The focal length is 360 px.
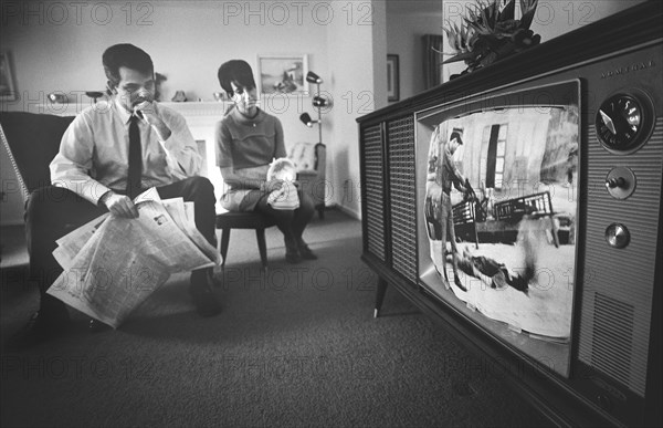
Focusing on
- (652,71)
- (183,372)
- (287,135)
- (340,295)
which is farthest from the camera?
(287,135)

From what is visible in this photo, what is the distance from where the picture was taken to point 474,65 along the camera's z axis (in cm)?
95

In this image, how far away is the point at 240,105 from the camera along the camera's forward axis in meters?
2.16

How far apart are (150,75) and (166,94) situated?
2.08 meters

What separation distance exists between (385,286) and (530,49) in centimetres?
98

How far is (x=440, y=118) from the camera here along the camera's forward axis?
91 cm

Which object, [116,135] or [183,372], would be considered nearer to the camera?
[183,372]

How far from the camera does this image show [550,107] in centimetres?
56

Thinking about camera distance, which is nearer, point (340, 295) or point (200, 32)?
point (340, 295)

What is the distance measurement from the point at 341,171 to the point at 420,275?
3226 mm

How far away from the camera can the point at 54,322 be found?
4.41ft

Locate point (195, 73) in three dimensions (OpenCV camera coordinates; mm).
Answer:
(-1186, -1219, 3150)

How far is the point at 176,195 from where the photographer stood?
5.30 feet

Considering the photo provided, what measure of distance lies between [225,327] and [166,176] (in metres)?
0.77

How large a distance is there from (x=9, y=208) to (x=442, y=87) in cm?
290

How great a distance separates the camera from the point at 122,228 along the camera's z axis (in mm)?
1359

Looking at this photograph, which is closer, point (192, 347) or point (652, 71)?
point (652, 71)

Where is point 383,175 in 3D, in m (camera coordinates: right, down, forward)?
(0.18, -0.13, 1.22)

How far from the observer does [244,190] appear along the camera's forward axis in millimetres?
2064

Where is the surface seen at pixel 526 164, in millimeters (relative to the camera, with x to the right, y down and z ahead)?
(320, -82, 596)

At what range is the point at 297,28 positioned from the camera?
398 cm

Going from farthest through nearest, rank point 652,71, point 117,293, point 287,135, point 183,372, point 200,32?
point 287,135 > point 200,32 > point 117,293 > point 183,372 > point 652,71

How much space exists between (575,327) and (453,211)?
0.33 metres
